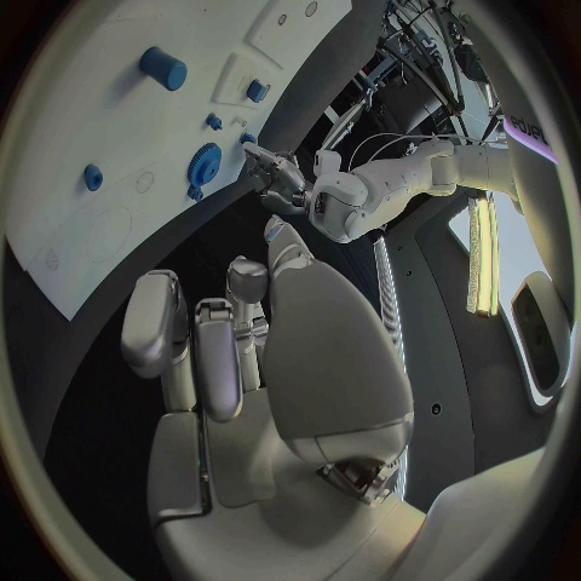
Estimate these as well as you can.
The 3D distance between the spot at pixel (407, 354) and the spot at pixel (384, 254) comes to 141 cm.
Between the spot at pixel (366, 262) and the spot at pixel (430, 231), the distance is 104 cm.
The z-distance from the camera to the spot at pixel (366, 262) is 209 cm.
